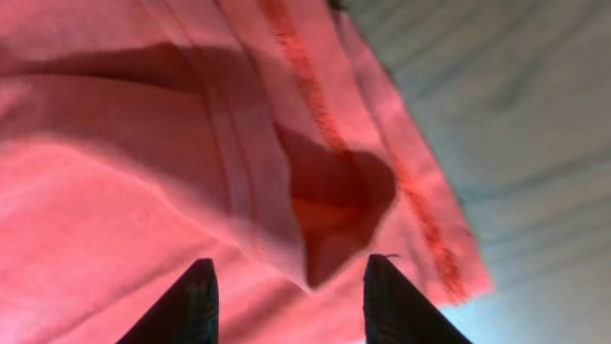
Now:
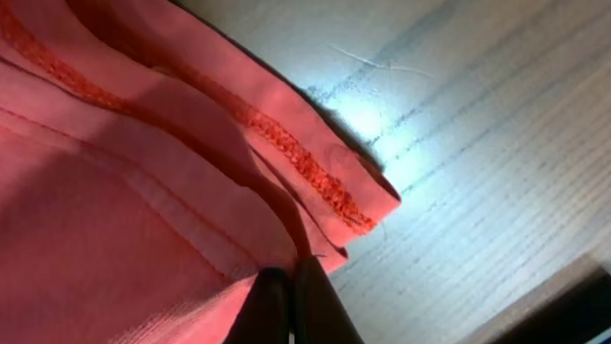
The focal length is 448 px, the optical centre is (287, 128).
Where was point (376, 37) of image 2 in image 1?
[527, 168]
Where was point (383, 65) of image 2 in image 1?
[523, 189]
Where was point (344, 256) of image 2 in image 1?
hidden
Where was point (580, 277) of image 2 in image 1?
out of view
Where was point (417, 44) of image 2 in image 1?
[552, 181]
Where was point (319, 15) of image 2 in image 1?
[497, 142]
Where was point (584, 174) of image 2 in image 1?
out of view
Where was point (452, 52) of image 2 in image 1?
[573, 194]
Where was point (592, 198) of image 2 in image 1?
out of view
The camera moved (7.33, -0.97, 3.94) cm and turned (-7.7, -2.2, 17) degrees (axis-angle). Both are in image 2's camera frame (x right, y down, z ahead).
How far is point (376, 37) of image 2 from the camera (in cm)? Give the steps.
Match in image 1: (527, 168)
Lens distortion: small
Corrected for the turn = (527, 168) rotated by (7.7, 2.2, -17) degrees = (544, 32)
Parallax in x = 544 - 376 = 168 px
Pixels from centre = 544 - 287 = 257 px
Depth = (focal length * move right - pixels from centre * move ahead) / parallax = (448 * 7.33 - 257 * 3.94) / 168 = (3283.84 - 1012.58) / 168 = 2271.26 / 168 = 13.5 cm
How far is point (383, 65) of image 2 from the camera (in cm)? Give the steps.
Match in image 1: (523, 189)
Lens distortion: small
Corrected for the turn = (523, 189) rotated by (7.7, 2.2, -17) degrees = (544, 54)
Parallax in x = 544 - 383 = 161 px
Pixels from centre = 544 - 287 = 257 px
Depth = (focal length * move right - pixels from centre * move ahead) / parallax = (448 * 7.33 - 257 * 3.94) / 161 = (3283.84 - 1012.58) / 161 = 2271.26 / 161 = 14.1 cm
